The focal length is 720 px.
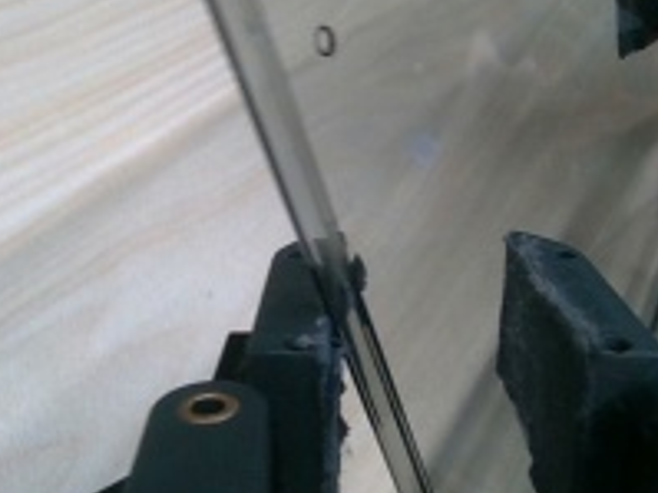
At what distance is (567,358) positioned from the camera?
78 millimetres

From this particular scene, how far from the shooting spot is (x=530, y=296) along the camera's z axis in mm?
91

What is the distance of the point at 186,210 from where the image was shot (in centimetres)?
22.0

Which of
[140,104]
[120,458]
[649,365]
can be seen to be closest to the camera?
[649,365]

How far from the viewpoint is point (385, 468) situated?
0.605 feet

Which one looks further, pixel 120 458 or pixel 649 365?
pixel 120 458

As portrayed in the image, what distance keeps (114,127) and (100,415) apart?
99mm

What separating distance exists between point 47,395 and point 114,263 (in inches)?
1.66

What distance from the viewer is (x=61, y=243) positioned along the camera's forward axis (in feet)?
0.66

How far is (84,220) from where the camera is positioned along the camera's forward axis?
0.679ft

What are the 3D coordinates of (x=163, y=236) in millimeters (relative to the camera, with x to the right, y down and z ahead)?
(-48, -3, 211)

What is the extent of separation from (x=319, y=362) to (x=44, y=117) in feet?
0.59

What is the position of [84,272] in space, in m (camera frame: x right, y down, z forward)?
(-0.066, 0.007, 0.196)

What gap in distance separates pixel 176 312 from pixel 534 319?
126 millimetres

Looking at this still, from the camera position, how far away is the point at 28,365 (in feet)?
0.58

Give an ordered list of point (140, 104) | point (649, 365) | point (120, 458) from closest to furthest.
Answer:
point (649, 365) → point (120, 458) → point (140, 104)

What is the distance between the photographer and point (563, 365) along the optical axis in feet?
0.26

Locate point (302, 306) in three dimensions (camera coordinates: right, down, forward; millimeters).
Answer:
(-3, 7, 88)

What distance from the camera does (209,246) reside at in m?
0.21

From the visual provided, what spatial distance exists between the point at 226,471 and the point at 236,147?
0.618 ft

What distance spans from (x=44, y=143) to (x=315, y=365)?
0.17m

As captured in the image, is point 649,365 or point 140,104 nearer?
point 649,365
